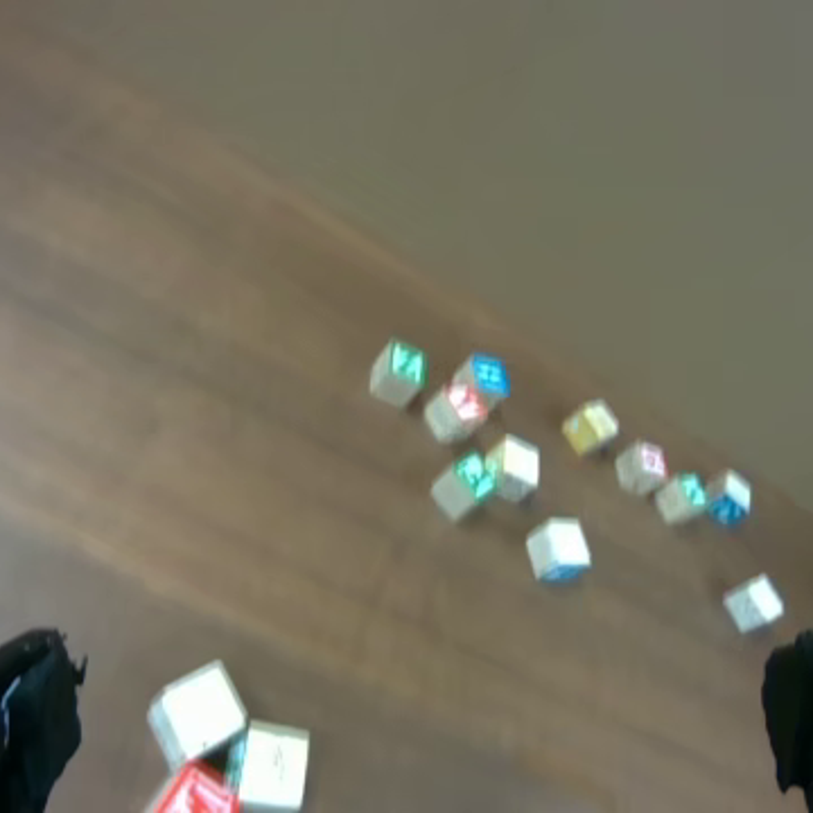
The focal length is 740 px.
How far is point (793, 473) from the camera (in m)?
0.738
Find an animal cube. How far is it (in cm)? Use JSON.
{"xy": [400, 364], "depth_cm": 52.4}
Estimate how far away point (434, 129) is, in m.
0.569
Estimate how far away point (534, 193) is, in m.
0.590
